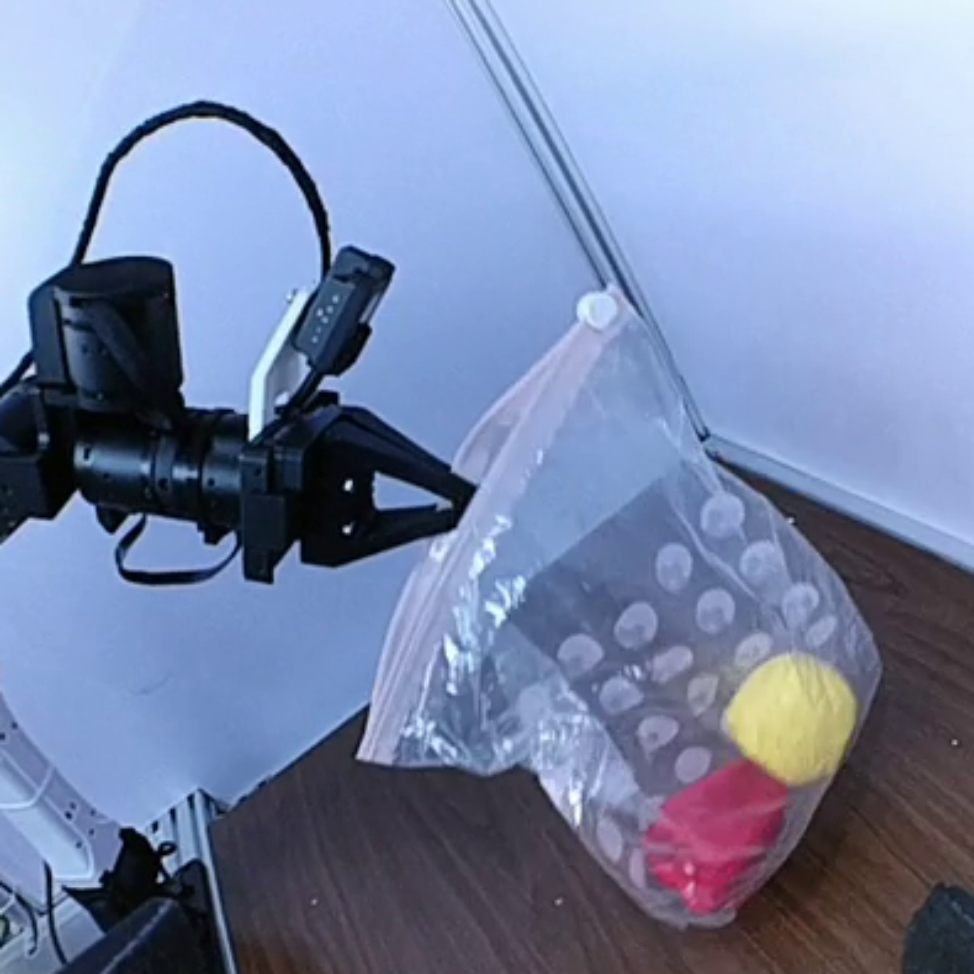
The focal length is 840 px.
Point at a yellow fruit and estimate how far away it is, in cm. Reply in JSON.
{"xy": [790, 721], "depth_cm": 41.8}
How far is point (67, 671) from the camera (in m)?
0.778
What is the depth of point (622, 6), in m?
0.600
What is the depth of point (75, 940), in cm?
74.7
